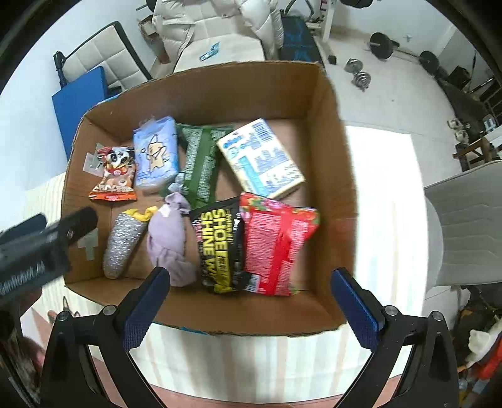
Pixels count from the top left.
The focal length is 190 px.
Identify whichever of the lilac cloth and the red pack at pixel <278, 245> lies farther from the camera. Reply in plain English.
It would be the lilac cloth.
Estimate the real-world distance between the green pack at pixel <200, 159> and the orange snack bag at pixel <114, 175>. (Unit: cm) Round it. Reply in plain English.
approx 14 centimetres
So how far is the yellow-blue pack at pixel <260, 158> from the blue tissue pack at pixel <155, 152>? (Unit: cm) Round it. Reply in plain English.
Approximately 13 centimetres.
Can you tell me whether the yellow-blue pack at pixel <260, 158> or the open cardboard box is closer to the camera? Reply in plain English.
Looks like the open cardboard box.
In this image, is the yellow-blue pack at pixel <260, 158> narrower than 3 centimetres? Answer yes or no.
No
